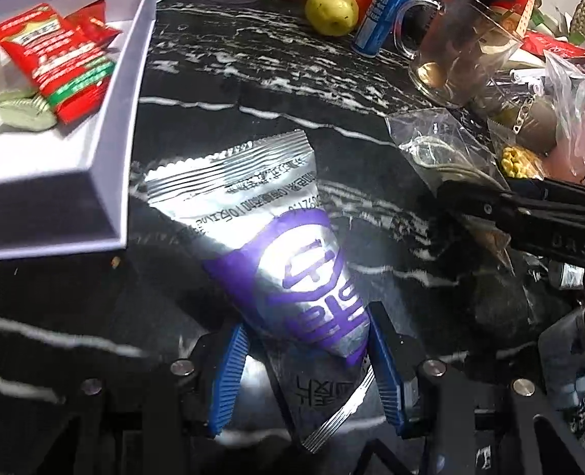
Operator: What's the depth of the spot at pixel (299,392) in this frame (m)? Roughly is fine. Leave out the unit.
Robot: 0.11
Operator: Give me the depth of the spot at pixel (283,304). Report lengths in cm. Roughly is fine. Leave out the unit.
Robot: 9
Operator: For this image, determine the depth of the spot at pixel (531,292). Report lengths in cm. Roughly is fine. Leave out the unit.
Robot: 20
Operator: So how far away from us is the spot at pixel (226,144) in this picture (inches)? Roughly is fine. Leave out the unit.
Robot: 7
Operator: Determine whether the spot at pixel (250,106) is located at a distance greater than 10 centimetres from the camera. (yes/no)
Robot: yes
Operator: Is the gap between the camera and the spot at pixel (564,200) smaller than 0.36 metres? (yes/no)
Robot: yes
